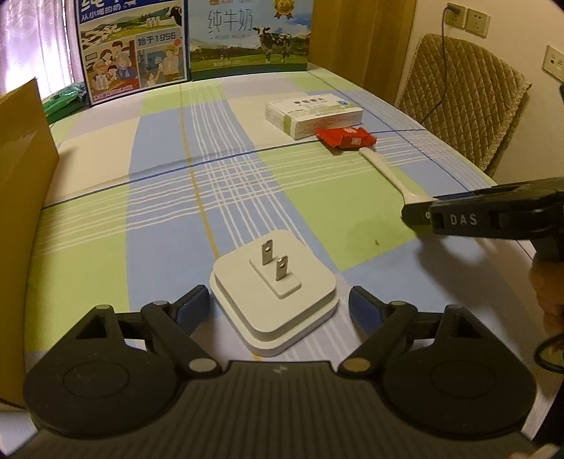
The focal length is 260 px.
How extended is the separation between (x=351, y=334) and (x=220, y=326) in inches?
3.21

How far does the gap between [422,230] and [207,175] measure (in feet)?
0.70

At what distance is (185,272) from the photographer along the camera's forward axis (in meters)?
0.18

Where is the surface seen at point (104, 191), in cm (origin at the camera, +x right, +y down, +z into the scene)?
(-18.5, -3.5, 23.1)

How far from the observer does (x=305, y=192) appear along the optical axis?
0.801 ft

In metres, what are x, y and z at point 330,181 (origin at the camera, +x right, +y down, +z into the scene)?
(0.050, -0.045, 0.259)

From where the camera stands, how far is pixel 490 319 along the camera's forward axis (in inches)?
6.07

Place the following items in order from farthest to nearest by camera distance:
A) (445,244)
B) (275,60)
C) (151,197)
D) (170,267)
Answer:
1. (275,60)
2. (151,197)
3. (445,244)
4. (170,267)

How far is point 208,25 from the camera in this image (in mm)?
399

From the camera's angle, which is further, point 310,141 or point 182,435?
point 310,141

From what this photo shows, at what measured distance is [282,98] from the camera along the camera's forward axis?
1.355ft

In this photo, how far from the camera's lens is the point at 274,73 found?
0.52 meters

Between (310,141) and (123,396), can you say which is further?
(310,141)

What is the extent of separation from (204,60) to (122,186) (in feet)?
1.21

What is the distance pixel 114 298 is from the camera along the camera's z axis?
0.15 m

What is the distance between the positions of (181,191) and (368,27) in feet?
2.77

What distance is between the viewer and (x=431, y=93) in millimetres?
702
